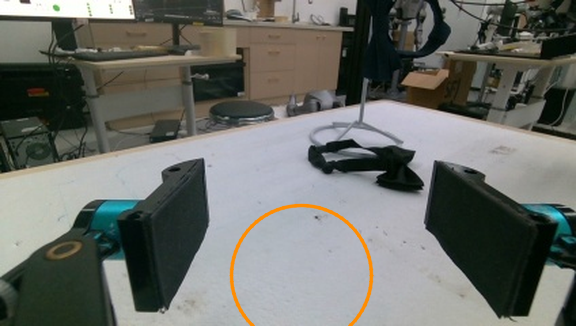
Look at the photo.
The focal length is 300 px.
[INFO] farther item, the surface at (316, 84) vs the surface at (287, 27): The surface at (316, 84).
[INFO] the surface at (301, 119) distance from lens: 2 ft.
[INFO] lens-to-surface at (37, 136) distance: 4 ft.
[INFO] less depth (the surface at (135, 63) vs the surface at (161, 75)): The surface at (135, 63).
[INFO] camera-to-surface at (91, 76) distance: 5 ft.
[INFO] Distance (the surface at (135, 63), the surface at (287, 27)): 7 ft.
